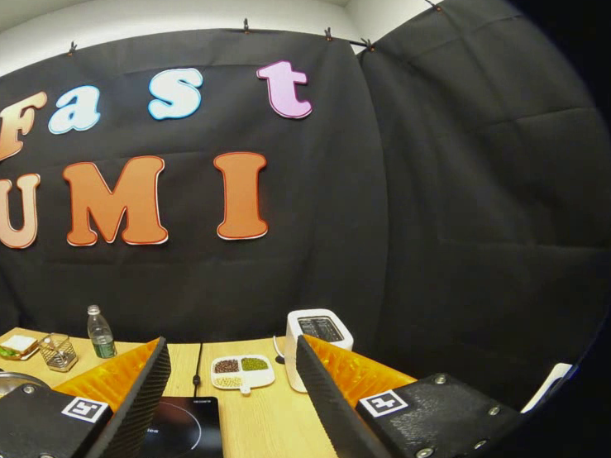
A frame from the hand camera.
From the camera, how far is the spot at pixel 16,303?
Answer:
roughly 52 cm
Figure out whether the spot at pixel 231,61 or the spot at pixel 179,365 is nearer the camera.
Answer:
the spot at pixel 179,365
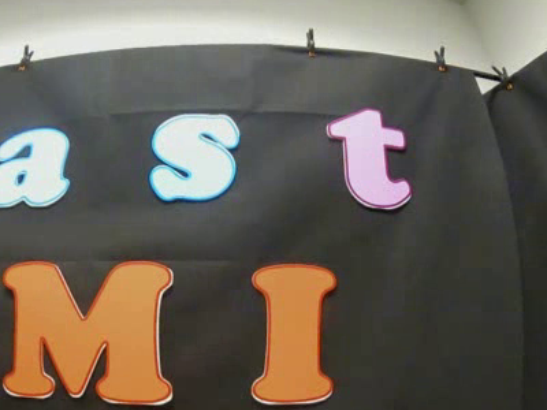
From the camera, how far is the spot at pixel 465,289?
Answer:
roughly 92 cm
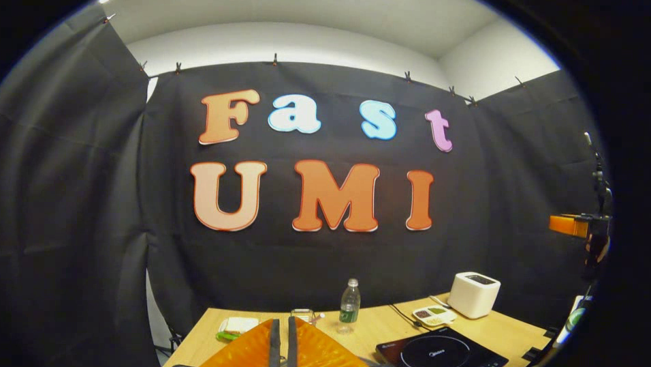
From the camera, how far is the spot at pixel 283,267?
Answer:
roughly 84 cm
